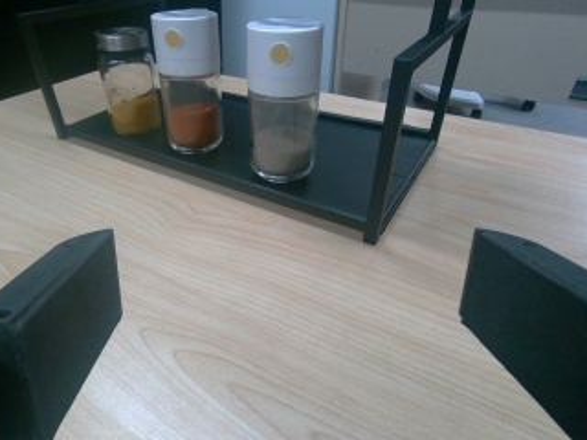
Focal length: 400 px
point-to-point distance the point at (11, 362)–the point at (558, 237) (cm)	39
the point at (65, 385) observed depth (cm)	7
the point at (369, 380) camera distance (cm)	23
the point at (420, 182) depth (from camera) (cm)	41
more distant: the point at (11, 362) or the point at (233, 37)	point at (233, 37)
